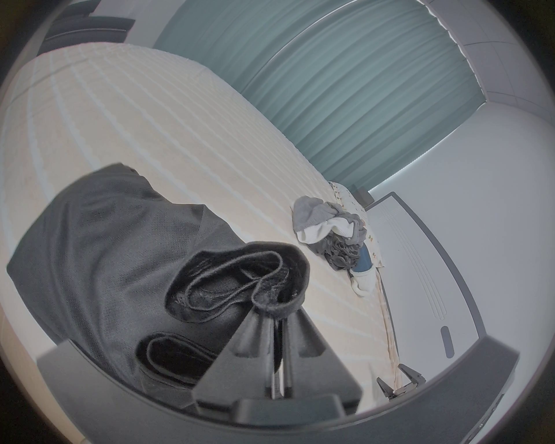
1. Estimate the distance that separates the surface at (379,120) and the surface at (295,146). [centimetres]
about 89.7 cm
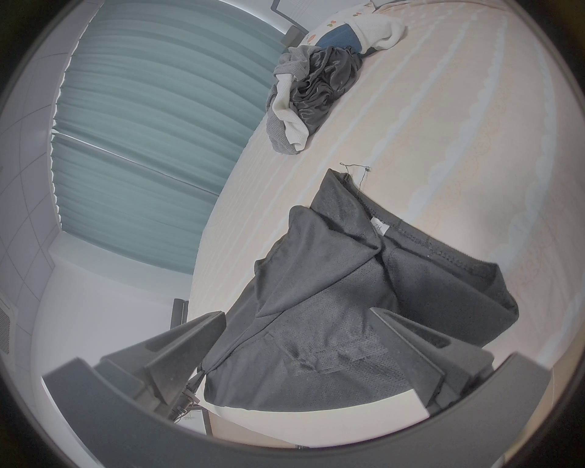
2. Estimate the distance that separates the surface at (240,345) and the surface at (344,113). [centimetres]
about 44.2 cm
